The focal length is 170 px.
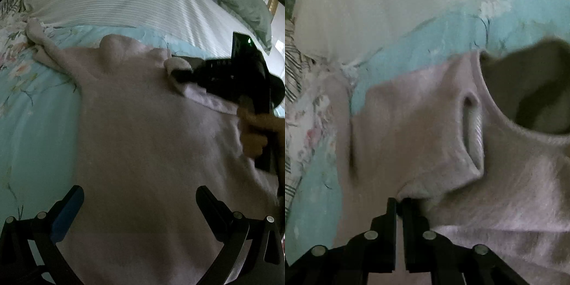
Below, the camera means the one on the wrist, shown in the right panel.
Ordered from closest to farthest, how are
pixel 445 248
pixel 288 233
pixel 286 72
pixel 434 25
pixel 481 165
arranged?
pixel 445 248, pixel 481 165, pixel 434 25, pixel 288 233, pixel 286 72

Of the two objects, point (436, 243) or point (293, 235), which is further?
point (293, 235)

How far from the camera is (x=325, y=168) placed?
13.90 inches

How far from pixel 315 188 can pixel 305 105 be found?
0.310m

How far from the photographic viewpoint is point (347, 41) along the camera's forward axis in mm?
391

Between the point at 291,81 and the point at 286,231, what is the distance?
1.866ft

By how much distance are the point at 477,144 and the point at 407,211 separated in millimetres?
61

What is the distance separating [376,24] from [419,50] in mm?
169

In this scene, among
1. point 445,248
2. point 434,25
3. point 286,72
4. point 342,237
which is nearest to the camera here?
point 445,248

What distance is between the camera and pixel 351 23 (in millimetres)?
326

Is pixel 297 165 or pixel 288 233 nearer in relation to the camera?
pixel 288 233

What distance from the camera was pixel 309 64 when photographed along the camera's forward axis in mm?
516

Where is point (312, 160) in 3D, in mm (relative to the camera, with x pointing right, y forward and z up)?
(-367, 447, -52)

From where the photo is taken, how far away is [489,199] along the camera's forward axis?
0.096 metres

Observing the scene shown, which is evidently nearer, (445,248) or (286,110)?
(445,248)

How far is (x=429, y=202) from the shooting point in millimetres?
113

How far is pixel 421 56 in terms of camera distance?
0.847 ft

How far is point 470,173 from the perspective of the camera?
100mm

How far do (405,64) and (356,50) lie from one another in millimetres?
257

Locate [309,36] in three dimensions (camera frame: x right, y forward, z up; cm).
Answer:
(-37.2, 38.5, 38.3)

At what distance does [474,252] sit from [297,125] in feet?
1.966

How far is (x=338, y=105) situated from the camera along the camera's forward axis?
466mm

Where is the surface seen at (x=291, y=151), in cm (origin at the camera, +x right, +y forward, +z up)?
(-46.1, 44.1, -2.0)
